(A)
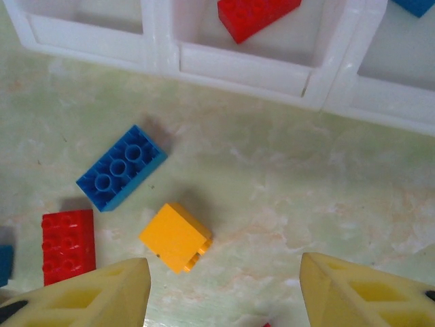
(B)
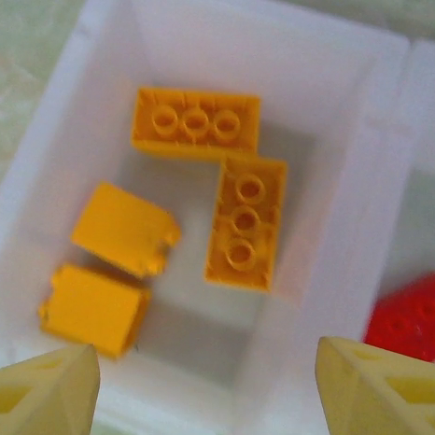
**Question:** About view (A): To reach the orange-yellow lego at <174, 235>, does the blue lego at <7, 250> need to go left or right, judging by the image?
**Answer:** right

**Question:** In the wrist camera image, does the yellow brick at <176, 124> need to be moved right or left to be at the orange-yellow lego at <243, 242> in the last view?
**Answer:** right

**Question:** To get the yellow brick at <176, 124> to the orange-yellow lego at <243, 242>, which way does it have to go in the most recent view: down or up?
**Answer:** down

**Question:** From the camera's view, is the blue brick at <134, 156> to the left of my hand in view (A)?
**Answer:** yes

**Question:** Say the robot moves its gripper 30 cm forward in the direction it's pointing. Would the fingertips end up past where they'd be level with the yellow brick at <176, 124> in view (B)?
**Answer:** yes

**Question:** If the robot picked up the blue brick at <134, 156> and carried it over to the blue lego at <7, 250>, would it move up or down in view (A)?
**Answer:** down

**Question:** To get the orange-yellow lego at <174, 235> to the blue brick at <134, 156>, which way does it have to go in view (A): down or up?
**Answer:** up

